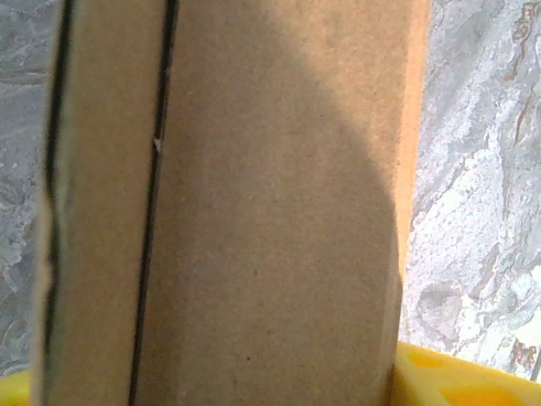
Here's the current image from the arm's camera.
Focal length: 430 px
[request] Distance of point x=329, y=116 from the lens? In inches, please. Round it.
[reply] 3 in
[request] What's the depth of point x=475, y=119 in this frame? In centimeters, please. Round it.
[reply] 27 cm
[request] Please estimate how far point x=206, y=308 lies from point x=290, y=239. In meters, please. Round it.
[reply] 0.02 m
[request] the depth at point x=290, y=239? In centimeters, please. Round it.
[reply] 7 cm
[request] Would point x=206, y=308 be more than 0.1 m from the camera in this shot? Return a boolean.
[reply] false
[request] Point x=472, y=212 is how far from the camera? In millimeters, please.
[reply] 267 mm
